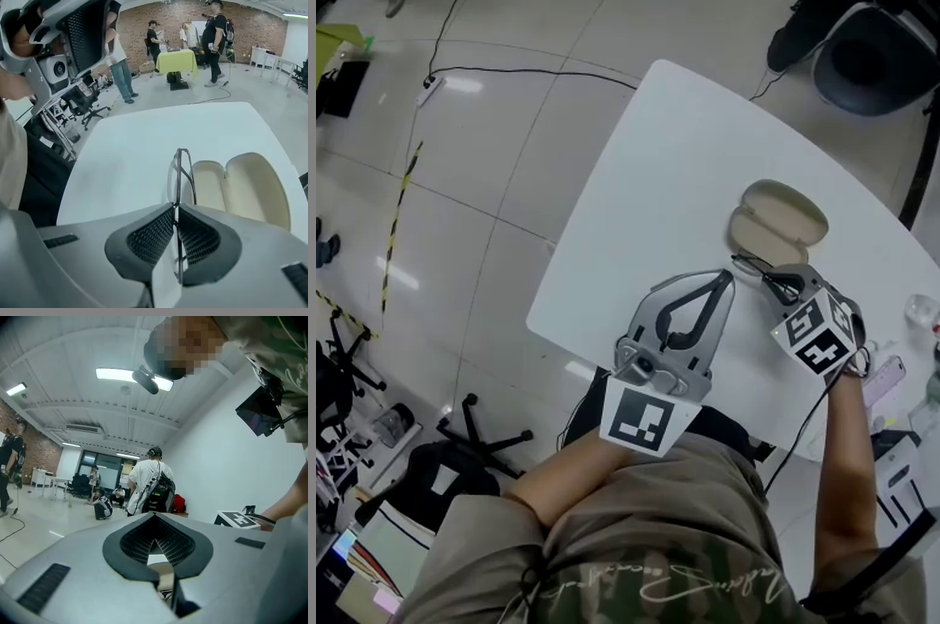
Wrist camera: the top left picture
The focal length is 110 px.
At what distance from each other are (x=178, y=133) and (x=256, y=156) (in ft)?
0.621

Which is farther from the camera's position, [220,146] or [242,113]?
[242,113]

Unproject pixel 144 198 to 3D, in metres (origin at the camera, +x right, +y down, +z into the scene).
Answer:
(-0.020, 0.086, 0.209)

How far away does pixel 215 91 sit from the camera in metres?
1.755

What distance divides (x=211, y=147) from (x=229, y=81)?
288.5 cm

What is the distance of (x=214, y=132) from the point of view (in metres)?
0.250

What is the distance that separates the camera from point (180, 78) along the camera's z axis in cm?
221.2

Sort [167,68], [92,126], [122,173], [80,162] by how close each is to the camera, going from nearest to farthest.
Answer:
[122,173] < [80,162] < [167,68] < [92,126]

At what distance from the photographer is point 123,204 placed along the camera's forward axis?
214 mm

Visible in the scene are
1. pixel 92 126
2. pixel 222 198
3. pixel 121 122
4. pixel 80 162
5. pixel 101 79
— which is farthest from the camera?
pixel 101 79

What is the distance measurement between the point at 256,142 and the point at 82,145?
219.5 cm

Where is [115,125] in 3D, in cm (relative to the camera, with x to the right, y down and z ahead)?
(-14.0, -10.2, 38.9)

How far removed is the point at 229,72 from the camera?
220.2cm

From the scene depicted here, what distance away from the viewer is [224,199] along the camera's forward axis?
0.156m

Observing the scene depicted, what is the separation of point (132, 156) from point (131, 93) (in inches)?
96.76

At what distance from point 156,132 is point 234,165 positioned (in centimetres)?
21.3

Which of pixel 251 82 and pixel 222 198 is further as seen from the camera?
pixel 251 82

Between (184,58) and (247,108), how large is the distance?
73.38 inches

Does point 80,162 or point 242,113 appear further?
point 80,162

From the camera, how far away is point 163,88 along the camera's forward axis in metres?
2.269

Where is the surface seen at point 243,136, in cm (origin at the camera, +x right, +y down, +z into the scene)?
(22.4, -4.5, 21.6)

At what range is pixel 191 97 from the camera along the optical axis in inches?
70.63

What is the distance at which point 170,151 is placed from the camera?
0.838 ft
